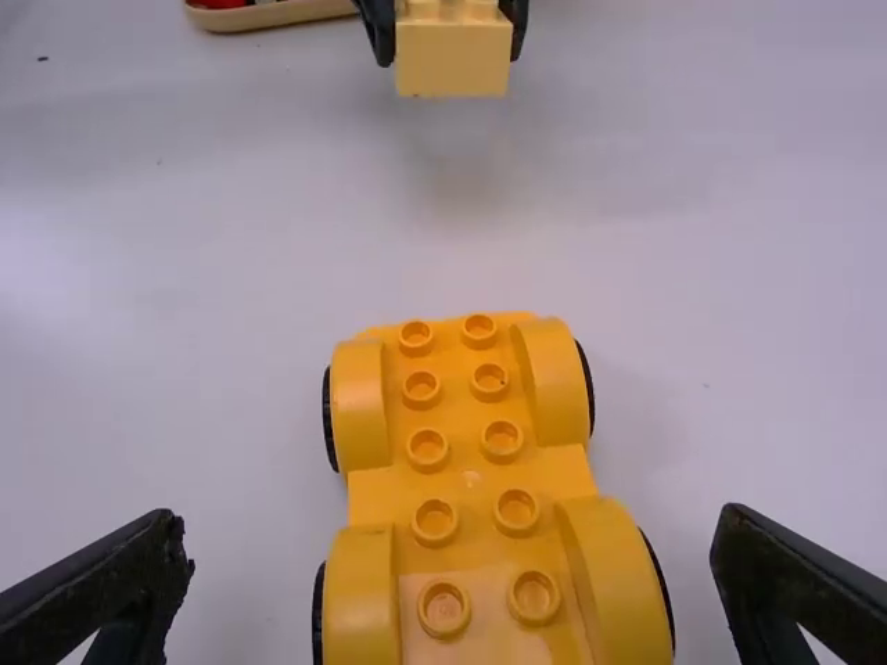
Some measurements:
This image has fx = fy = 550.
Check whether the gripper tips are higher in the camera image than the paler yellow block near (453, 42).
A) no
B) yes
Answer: A)
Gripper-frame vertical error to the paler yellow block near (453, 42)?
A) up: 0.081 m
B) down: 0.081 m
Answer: A)
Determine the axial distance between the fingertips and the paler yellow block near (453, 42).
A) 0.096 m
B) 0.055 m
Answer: A)
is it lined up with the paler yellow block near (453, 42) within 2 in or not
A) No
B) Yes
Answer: A)
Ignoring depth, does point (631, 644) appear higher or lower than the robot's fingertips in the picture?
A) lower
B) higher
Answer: A)
